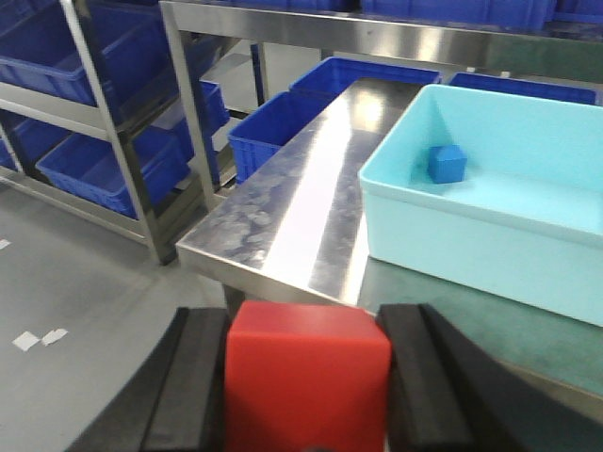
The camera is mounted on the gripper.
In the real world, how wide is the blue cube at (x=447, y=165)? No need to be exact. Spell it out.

four centimetres

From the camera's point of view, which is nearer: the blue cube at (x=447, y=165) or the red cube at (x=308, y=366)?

the red cube

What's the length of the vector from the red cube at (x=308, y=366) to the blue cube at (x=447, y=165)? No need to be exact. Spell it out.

fifty-one centimetres

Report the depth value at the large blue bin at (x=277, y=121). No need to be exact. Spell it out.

one hundred forty centimetres

